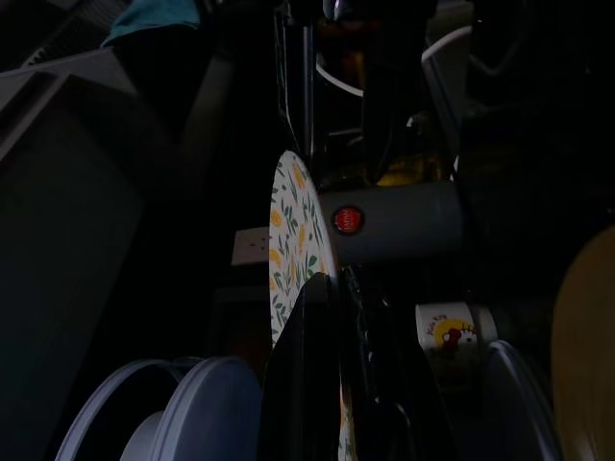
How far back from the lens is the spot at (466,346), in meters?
0.412
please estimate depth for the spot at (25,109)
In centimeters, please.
49.7
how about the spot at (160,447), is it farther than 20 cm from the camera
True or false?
True
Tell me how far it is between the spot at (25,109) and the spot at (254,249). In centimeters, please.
39.6
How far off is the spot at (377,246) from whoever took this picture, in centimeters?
54.1
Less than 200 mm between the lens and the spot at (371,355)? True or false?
True
